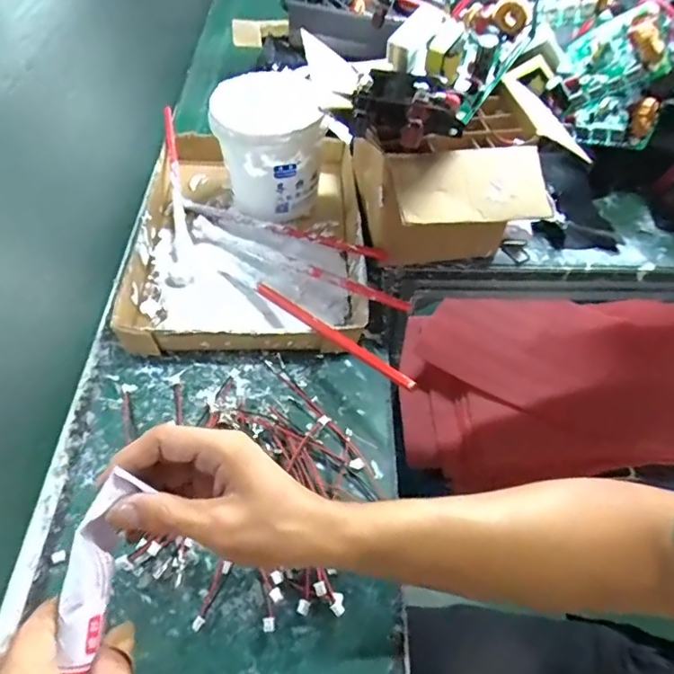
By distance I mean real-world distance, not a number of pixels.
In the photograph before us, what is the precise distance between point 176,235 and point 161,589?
0.362 metres

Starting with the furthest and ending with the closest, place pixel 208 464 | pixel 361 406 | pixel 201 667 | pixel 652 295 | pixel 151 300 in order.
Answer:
pixel 652 295 > pixel 151 300 > pixel 361 406 > pixel 201 667 > pixel 208 464

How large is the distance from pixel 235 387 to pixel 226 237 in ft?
0.615

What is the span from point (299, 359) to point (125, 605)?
239mm

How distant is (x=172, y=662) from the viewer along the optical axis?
343mm

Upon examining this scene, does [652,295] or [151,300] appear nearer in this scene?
[151,300]

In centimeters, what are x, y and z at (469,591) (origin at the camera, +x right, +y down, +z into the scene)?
(8.5, 16.4, 32.6)

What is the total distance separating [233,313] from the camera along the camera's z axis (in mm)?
517

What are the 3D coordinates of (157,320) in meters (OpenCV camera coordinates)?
(-0.179, -0.017, 0.505)

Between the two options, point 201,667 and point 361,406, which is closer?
point 201,667

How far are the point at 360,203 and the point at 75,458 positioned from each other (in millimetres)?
385

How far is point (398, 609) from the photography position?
0.362 m

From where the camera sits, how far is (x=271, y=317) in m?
0.507

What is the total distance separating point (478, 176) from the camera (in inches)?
17.07

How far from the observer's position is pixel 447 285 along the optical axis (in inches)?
23.08

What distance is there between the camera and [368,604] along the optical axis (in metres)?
0.363

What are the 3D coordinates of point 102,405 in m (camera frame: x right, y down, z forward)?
(-0.209, 0.061, 0.452)

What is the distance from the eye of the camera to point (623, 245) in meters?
0.564

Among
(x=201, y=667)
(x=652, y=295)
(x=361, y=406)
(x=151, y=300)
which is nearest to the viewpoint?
(x=201, y=667)

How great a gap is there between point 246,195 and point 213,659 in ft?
1.463

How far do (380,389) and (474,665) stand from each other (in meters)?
0.260

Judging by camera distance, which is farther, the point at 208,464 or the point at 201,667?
the point at 201,667

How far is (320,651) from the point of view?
0.349 m
